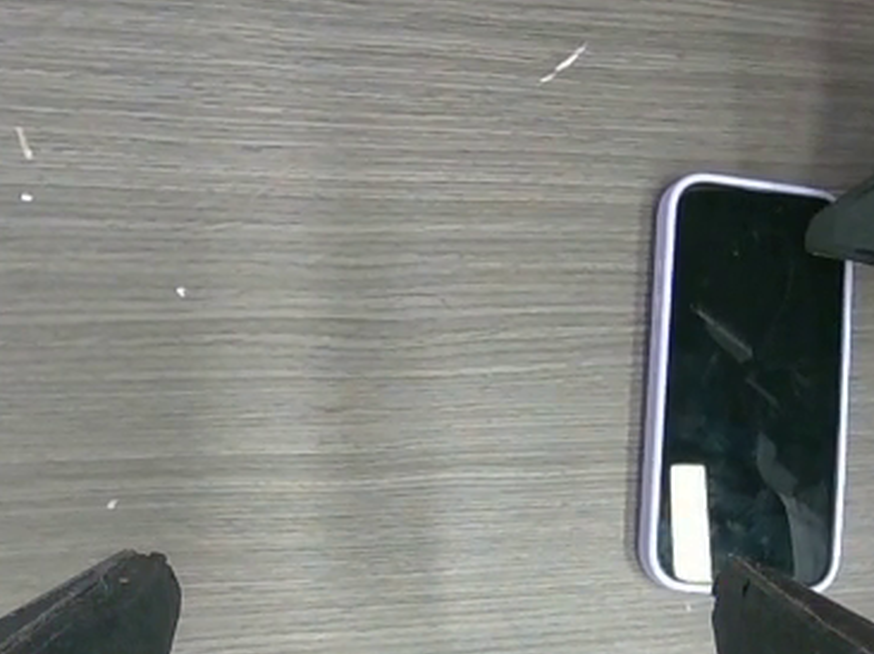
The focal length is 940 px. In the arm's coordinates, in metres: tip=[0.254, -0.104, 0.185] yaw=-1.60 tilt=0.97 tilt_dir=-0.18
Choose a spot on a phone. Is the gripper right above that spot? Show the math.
Phone: at (743, 437)
Where the gripper would land: (336, 558)
Offset right in the image ≈ 0.145 m
Offset up in the image ≈ 0.043 m
Image right, in the arm's axes = (cos(yaw), sin(yaw)) = (cos(-1.60), sin(-1.60)) = (-0.029, -1.000)
Image up, in the arm's axes = (-sin(yaw), cos(yaw)) = (1.000, -0.029)
Move = offset right · image right + offset up · image up = 0.145 · (-0.029, -1.000) + 0.043 · (1.000, -0.029) = (0.039, -0.146) m
Goal = tip + move = (0.254, -0.104) + (0.039, -0.146) = (0.293, -0.250) m
Length of the move = √(0.039² + (-0.146)²) = 0.151 m
Lined up (within 0.02 m)? 0.151 ≥ 0.02, so no
